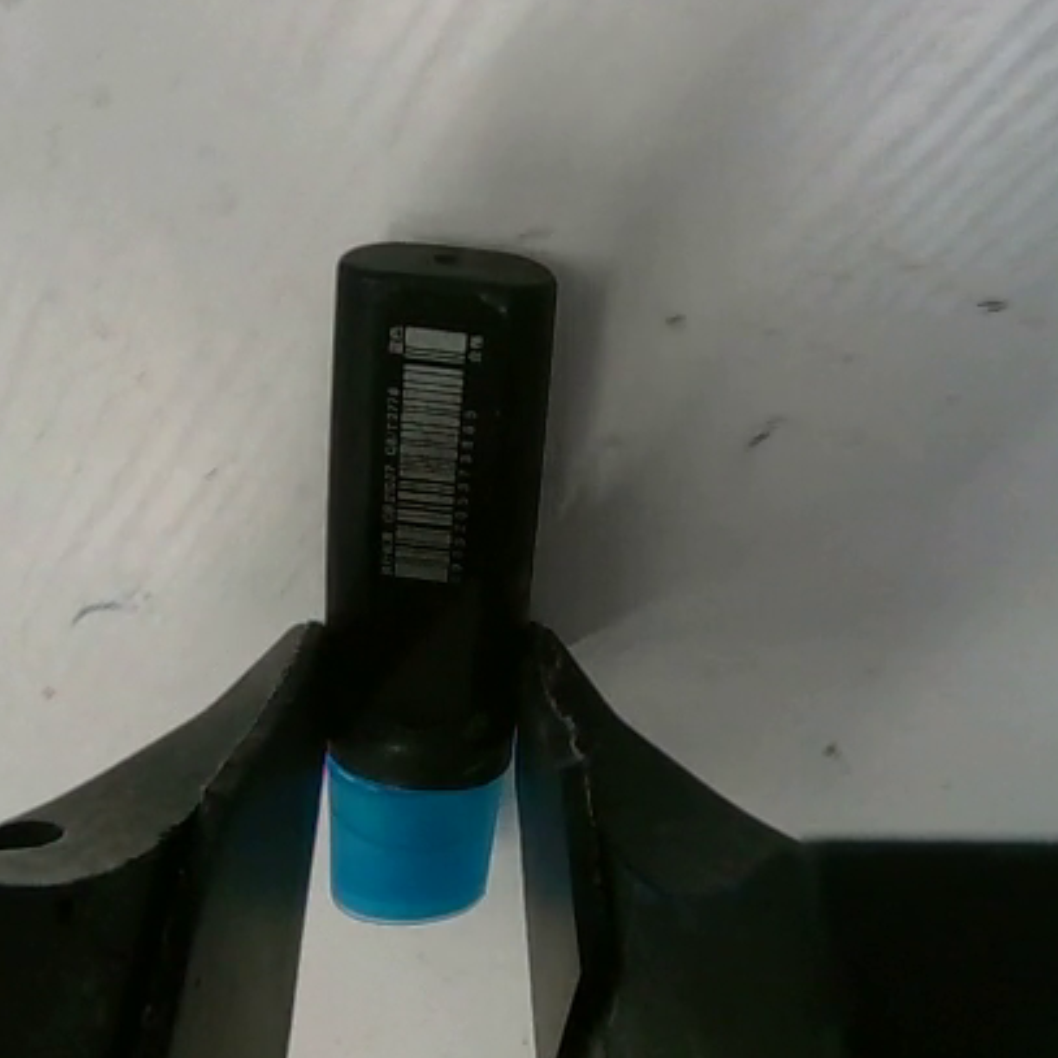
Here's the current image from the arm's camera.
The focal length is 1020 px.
(1) Which object lies further away from the lens, the blue cap seen at 406,848 or the stubby black highlighter seen at 443,328? Format: JSON
Solution: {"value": "blue cap"}
(2) Planning a pinch grasp on the stubby black highlighter seen at 443,328: how wide is it (millimeters)? Format: JSON
Solution: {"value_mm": 26}
(3) Between the stubby black highlighter seen at 443,328 and the blue cap seen at 406,848, what's the distance (millimeters)? Format: JSON
Solution: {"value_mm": 82}
